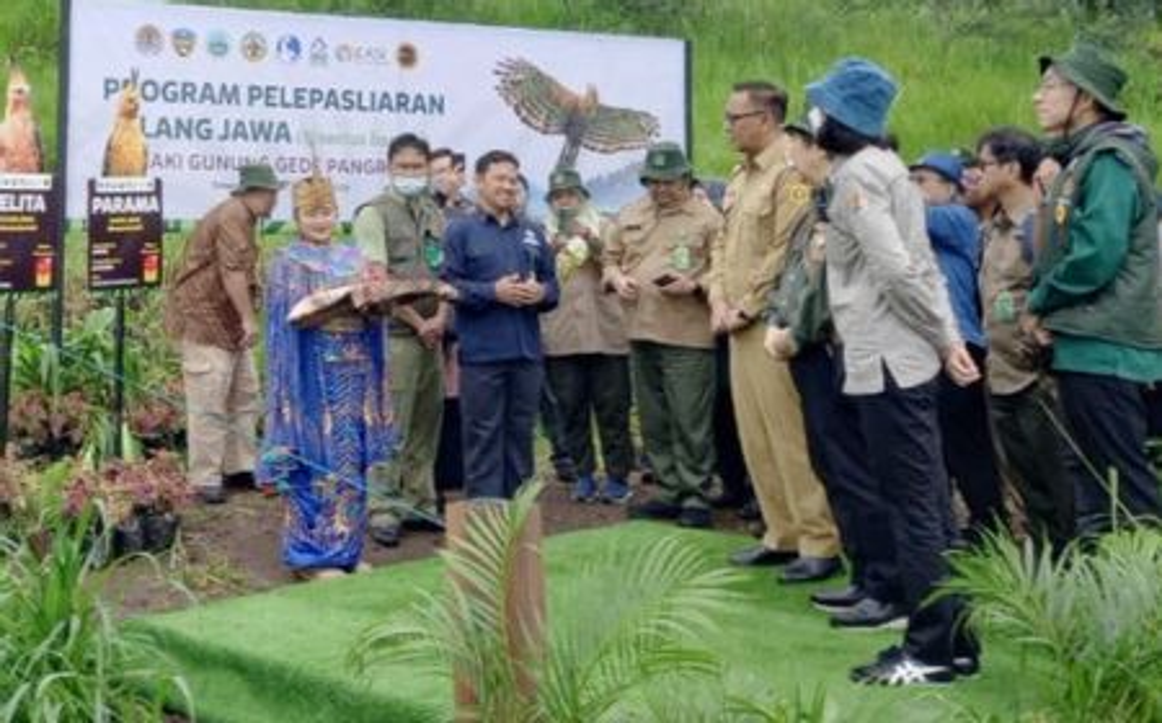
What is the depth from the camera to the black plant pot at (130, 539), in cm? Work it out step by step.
Edge pixels: (129, 517), (128, 555)
Actual size parallel to the image plane ~ 13.8 cm
Apparent size = sqrt((129 - 128)**2 + (555 - 517)**2) = 38 px
Focal length ~ 2000 px
Distance from the camera = focal length * actual size / apparent size = 2000 * 13.8 / 38 = 726.3 cm
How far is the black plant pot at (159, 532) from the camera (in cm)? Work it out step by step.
Edge pixels: (161, 512), (161, 551)
Actual size parallel to the image plane ~ 14.7 cm
Apparent size = 551 - 512 = 39 px
Distance from the camera = focal length * actual size / apparent size = 2000 * 14.7 / 39 = 753.8 cm
